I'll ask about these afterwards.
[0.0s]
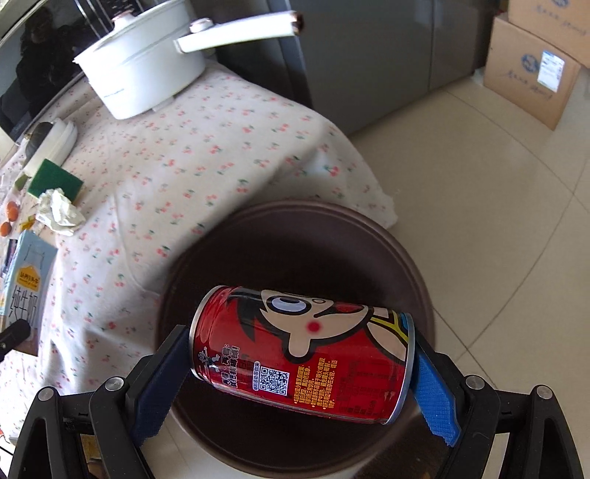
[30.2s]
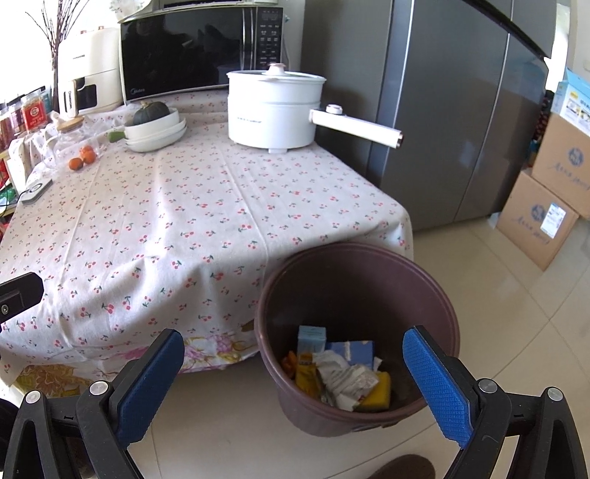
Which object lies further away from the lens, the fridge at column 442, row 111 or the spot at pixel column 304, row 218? The fridge at column 442, row 111
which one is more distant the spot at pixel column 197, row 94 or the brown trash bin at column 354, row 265 The spot at pixel column 197, row 94
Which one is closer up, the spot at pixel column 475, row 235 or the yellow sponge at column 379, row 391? The yellow sponge at column 379, row 391
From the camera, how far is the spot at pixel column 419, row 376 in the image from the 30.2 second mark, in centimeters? 8.7 centimeters
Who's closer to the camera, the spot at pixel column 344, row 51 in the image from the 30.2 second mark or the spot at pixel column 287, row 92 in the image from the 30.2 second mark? The spot at pixel column 287, row 92 in the image from the 30.2 second mark
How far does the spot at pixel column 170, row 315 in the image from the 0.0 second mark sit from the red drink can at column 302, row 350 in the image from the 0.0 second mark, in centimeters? 20.5 centimeters
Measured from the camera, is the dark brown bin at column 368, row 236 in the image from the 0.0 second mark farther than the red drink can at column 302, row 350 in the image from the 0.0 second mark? Yes
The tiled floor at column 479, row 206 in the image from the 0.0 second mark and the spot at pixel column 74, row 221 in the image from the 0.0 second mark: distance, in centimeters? 72.5 centimeters
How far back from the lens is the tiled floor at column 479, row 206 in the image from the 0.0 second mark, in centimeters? 46.5 centimeters
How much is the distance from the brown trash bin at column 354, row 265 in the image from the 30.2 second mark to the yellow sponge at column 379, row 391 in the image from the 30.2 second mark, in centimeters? 22.2 centimeters
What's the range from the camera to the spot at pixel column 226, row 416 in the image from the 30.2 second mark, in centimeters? 42.5 centimeters
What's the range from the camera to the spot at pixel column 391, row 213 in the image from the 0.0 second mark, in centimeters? 44.0 centimeters
